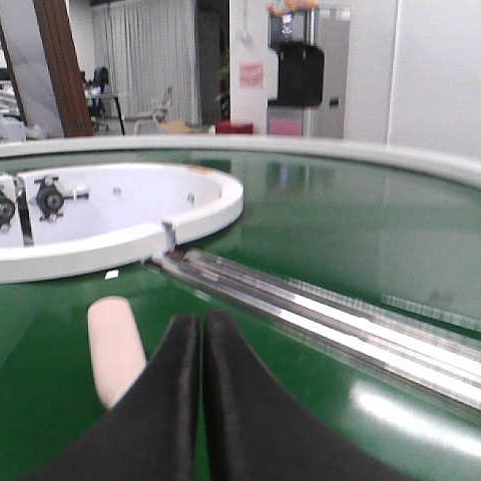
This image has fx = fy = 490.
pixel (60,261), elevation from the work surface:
1 inch.
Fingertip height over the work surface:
7 inches.
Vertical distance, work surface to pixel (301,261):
0 inches.
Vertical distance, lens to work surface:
10 inches.
